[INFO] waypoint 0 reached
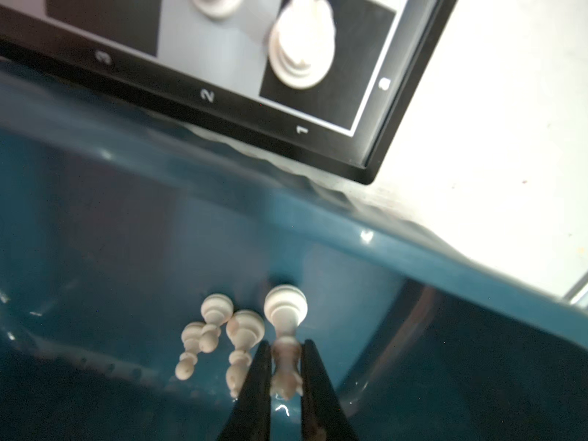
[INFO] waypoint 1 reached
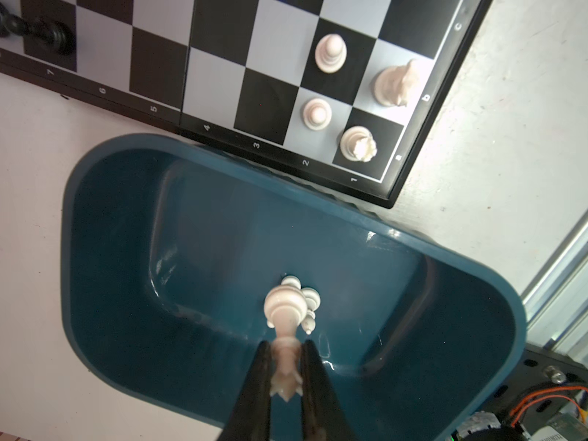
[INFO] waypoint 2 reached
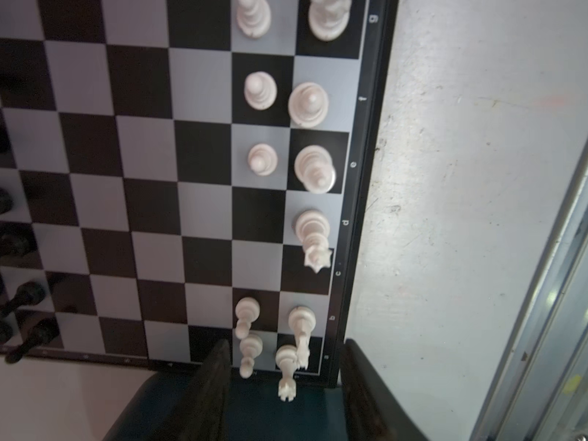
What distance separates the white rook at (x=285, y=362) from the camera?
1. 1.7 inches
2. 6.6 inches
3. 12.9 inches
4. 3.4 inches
2
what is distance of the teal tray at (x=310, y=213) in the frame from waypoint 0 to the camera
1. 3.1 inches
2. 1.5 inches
2
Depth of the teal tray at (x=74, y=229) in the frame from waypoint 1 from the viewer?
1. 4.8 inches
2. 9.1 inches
1
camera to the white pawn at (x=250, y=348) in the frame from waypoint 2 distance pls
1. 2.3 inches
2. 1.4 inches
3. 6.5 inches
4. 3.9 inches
3
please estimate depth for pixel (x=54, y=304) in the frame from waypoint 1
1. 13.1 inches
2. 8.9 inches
2
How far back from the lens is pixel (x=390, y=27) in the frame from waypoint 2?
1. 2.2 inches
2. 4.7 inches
2
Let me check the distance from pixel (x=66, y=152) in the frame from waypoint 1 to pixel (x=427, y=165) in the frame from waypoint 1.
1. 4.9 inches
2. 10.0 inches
2
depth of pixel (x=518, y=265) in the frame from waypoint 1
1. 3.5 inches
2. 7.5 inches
2
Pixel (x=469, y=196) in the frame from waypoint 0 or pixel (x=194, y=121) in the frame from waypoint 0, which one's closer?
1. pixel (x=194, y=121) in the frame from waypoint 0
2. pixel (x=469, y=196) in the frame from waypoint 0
1
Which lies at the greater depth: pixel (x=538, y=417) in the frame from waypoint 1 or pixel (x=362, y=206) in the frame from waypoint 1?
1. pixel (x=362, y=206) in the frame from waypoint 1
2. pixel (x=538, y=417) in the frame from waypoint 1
2
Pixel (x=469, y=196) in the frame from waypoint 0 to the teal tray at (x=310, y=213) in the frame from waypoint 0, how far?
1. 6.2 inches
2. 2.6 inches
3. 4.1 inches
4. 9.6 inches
3
